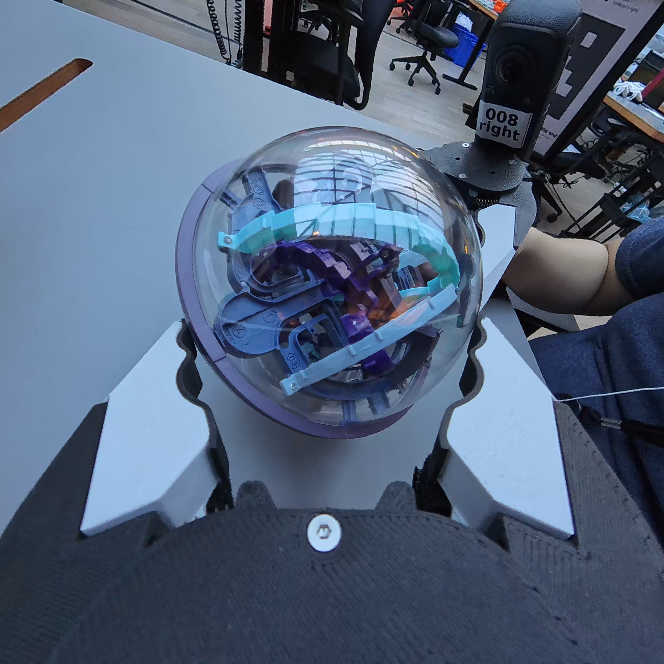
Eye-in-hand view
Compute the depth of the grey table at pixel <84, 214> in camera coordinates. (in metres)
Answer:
0.256 m, roughly.
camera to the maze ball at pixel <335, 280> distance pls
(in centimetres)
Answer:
That's 11.4 cm.
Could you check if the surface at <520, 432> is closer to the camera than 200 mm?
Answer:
yes
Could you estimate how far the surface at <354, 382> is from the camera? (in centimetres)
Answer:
I'd say 12.2 cm.
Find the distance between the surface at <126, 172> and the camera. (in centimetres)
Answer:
I'd say 29.8 cm.
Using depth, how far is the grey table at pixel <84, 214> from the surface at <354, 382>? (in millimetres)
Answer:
About 295 mm apart.
